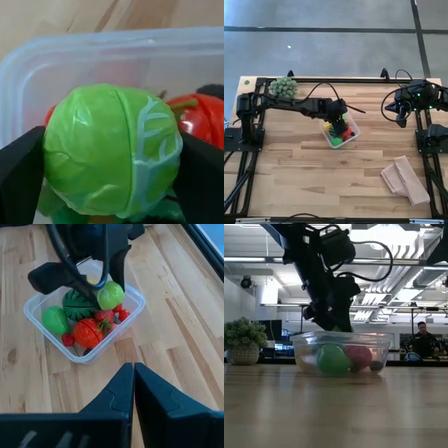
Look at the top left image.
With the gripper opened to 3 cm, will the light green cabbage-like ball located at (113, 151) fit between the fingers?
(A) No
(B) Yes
A
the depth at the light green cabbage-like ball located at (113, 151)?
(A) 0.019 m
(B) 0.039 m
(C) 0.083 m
C
